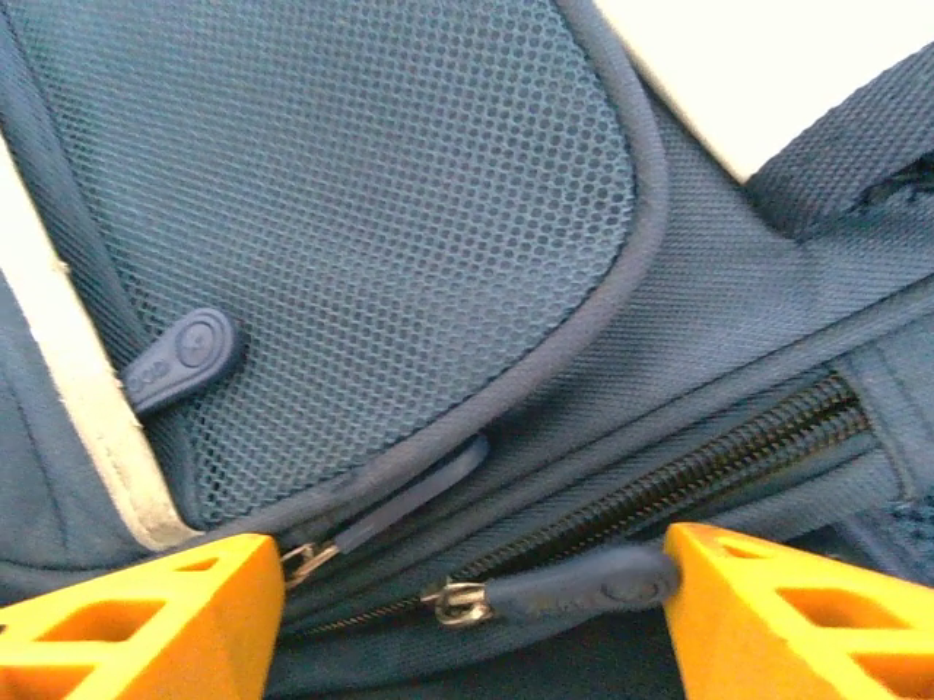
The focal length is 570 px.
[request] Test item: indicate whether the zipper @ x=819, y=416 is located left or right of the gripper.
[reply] Right, I think.
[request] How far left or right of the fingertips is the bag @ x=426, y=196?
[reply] Just about 0.6cm left.
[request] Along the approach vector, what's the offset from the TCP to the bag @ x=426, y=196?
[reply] Looks like 2.0cm.
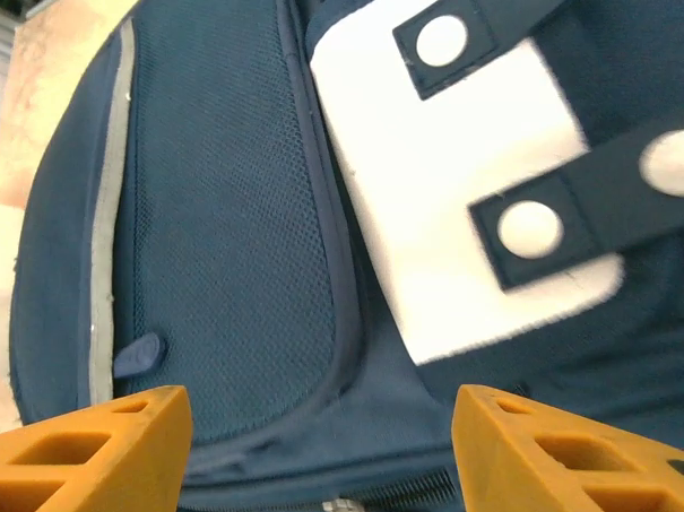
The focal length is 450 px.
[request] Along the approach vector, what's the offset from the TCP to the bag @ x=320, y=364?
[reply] Looks like 3.2cm.
